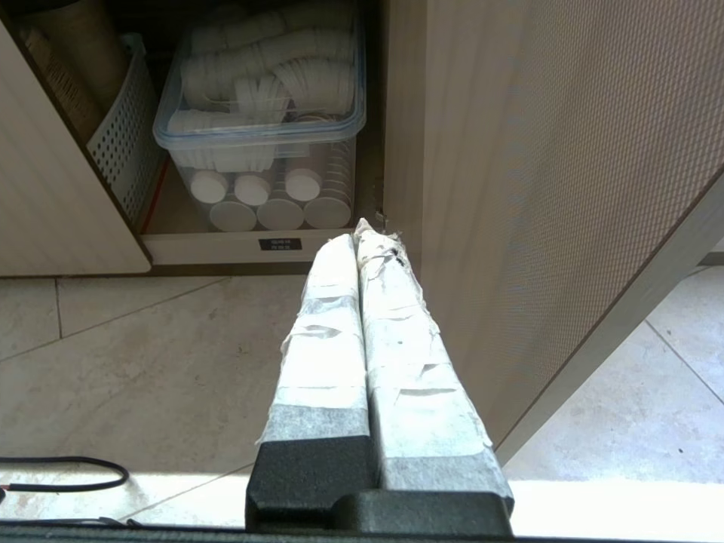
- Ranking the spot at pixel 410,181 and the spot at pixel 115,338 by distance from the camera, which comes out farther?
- the spot at pixel 115,338
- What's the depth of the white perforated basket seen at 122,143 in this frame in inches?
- about 30.4 inches
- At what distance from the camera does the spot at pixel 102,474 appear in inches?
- about 26.9 inches
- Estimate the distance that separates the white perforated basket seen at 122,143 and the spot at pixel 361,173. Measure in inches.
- about 16.0 inches
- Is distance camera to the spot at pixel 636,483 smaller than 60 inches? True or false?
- true
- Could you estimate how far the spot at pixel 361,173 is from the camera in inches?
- about 33.4 inches
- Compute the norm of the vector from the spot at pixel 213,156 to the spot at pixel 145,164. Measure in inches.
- about 10.6 inches
